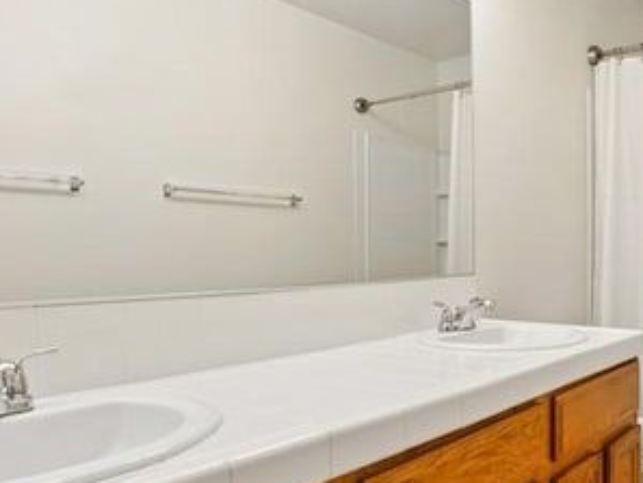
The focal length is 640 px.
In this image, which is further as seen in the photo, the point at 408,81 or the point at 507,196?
the point at 507,196

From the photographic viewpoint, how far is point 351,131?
168cm

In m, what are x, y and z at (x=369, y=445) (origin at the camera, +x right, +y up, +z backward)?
(0.07, -0.28, -0.87)

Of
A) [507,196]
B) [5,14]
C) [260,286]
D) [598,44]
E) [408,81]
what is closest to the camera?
[5,14]

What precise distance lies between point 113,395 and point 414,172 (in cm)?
108

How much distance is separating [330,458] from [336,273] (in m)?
0.82

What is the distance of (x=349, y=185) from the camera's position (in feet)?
5.51

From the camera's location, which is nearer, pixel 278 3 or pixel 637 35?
pixel 278 3

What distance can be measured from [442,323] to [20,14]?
119 centimetres

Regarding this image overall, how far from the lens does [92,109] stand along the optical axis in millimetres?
1201

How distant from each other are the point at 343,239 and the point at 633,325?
158 centimetres

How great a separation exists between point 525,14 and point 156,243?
1736 millimetres

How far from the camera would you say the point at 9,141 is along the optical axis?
43.3 inches

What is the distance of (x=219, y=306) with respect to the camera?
1.35 meters

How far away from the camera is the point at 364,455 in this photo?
0.87 metres

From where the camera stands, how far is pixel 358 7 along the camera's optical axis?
5.63 ft

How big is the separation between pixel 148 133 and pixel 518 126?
1467 mm

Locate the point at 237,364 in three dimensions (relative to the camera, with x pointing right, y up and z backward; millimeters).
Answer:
(-169, -258, -1359)

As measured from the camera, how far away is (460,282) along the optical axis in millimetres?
1991

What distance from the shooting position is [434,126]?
1911mm

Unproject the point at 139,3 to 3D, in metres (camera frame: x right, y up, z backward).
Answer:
(-0.34, 0.45, -1.27)

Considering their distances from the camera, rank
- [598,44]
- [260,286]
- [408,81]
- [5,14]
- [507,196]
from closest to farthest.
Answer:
[5,14], [260,286], [408,81], [507,196], [598,44]
